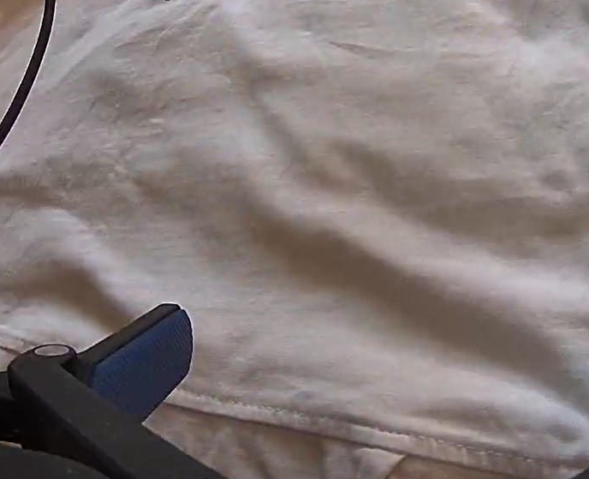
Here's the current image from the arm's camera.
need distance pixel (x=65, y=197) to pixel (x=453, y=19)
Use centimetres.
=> About 18.5 centimeters
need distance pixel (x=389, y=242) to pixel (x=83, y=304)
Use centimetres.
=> About 12.7 centimeters
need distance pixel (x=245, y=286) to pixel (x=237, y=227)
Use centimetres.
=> About 2.4 centimeters
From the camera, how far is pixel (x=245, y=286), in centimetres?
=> About 21.3 centimeters
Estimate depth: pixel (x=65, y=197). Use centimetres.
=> About 28.0 centimeters
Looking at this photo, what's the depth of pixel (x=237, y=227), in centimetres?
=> About 22.5 centimeters
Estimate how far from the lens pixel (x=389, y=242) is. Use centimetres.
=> About 19.4 centimeters
